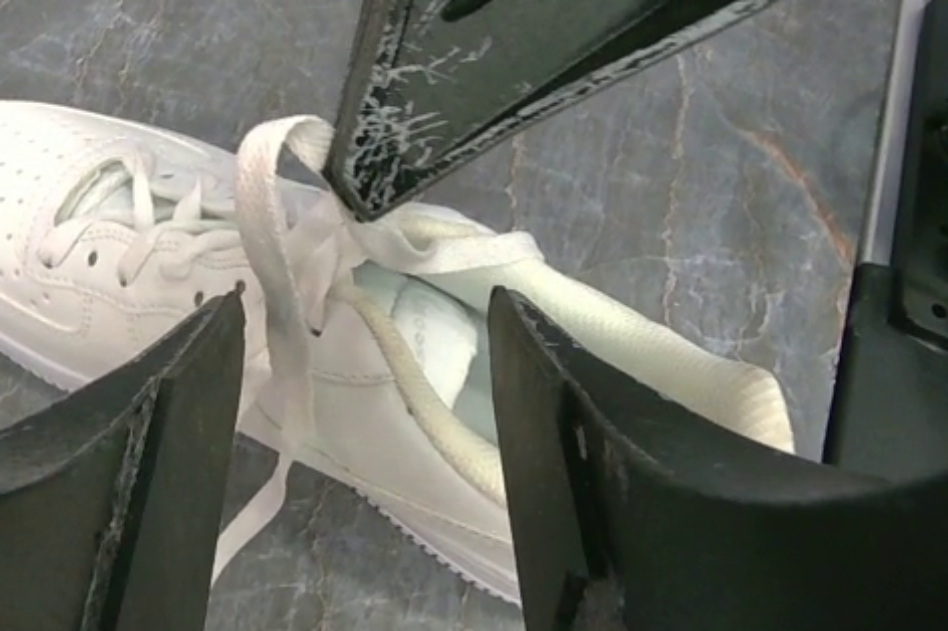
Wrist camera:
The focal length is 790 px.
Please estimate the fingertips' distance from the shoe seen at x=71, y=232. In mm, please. It measures 111 mm.
